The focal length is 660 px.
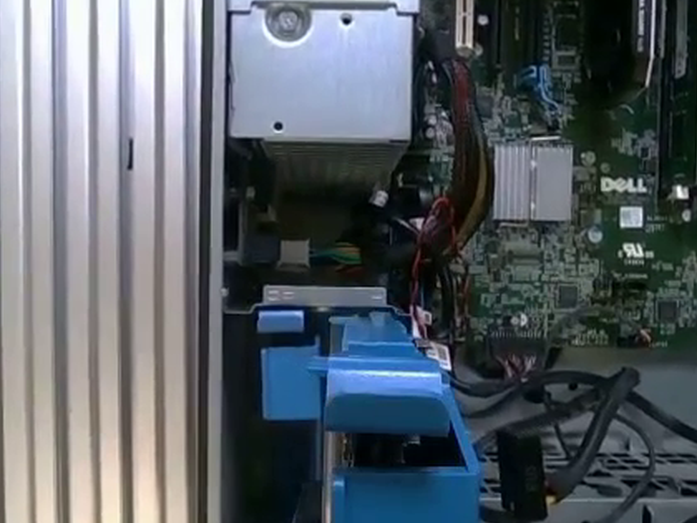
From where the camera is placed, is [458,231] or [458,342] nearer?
[458,231]

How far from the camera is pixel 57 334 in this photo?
384 millimetres

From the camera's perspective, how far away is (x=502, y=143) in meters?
0.376

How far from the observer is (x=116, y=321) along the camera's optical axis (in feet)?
1.265

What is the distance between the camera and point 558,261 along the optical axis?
378 millimetres

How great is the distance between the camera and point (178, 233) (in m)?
0.392

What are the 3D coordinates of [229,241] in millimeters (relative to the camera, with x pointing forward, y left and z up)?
(247, 45, 7)

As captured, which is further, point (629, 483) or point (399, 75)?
point (629, 483)

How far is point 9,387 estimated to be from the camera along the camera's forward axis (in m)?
0.379

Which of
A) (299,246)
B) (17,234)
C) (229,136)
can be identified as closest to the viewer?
(229,136)

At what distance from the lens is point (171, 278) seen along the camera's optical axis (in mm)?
391

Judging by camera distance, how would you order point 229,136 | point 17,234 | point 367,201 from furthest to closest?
point 17,234 > point 367,201 > point 229,136

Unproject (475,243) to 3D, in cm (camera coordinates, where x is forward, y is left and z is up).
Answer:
(37.5, -7.1, 1.0)

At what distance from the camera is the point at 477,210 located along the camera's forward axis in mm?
313

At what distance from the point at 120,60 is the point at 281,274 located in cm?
20.1

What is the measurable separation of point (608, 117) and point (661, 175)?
0.044 meters

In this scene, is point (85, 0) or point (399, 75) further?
point (85, 0)

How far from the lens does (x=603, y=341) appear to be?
37.8cm

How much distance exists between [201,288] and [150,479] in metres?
0.211

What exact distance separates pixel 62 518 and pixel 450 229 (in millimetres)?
286

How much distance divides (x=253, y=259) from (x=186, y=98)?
0.183 metres

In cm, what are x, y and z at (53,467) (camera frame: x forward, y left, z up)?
(37.8, 17.6, -12.3)

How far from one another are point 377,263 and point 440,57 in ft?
0.324
